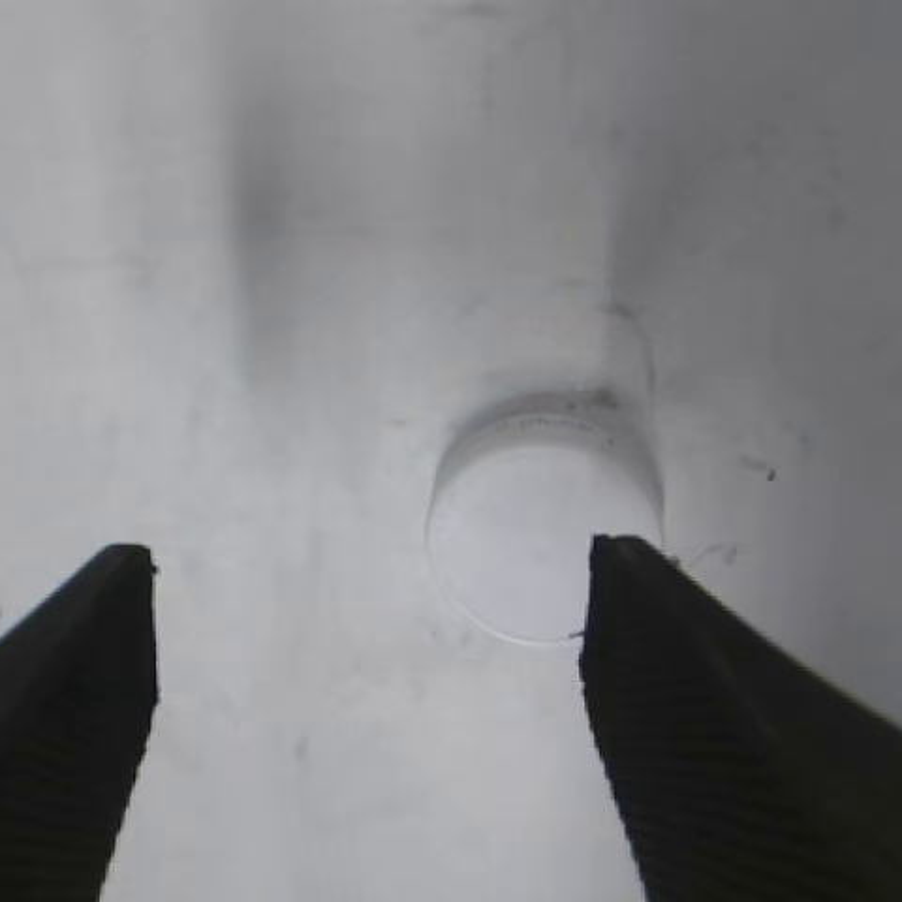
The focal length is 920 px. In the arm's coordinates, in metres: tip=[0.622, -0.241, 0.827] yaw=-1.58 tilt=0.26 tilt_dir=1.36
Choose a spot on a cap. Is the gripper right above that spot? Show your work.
Cap: at (544, 525)
Going straight down, the gripper lands at: (426, 482)
Error right in the picture ≈ 0.021 m
Error up in the picture ≈ -0.005 m
Picture right, in the arm's axes = (cos(yaw), sin(yaw)) = (cos(-1.58), sin(-1.58)) = (-0.009, -1.000)
Picture up, in the arm's axes = (-sin(yaw), cos(yaw)) = (1.000, -0.009)
Move = error right × picture right + error up × picture up = 0.021 × (-0.009, -1.000) + (-0.005) × (1.000, -0.009) = (-0.005, -0.021) m
New position = tip + move = (0.622, -0.241) + (-0.005, -0.021) = (0.617, -0.262) m
Length of the move = √((-0.005)² + (-0.021)²) = 0.022 m
Lined up (within 0.02 m)? 0.022 ≥ 0.02, so no
